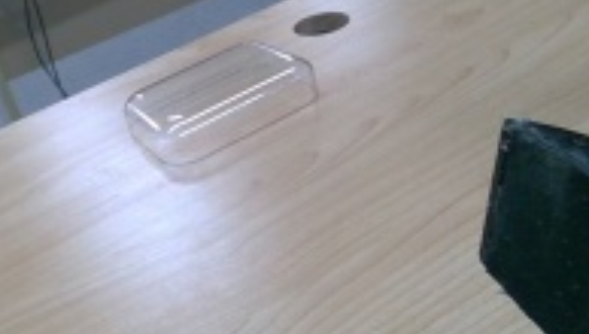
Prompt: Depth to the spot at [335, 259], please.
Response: It's roughly 0.354 m from the lens.

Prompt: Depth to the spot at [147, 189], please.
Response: It's roughly 0.438 m from the lens.

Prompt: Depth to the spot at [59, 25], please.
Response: It's roughly 1.274 m from the lens.

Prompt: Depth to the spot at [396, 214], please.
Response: It's roughly 0.376 m from the lens.

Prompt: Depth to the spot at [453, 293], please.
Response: It's roughly 0.323 m from the lens.

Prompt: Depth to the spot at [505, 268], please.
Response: It's roughly 0.104 m from the lens.

